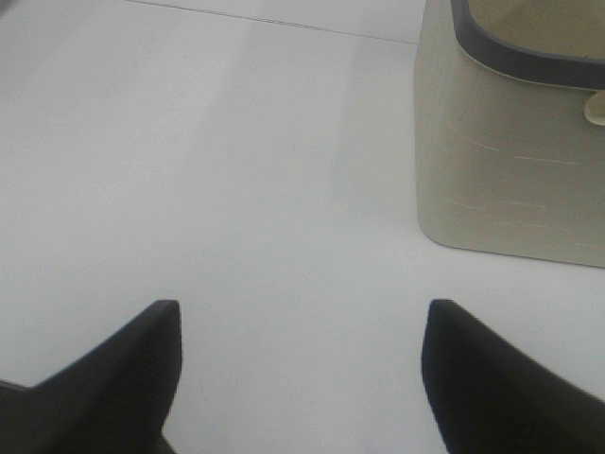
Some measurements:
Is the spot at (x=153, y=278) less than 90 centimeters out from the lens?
Yes
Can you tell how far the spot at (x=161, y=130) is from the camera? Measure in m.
It's 0.535 meters away.
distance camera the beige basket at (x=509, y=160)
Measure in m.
Around 0.342 meters.
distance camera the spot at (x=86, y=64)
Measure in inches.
The spot at (x=86, y=64) sits about 24.1 inches away.
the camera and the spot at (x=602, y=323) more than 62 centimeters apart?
No
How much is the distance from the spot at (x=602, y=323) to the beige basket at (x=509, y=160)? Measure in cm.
roughly 17.1 centimeters
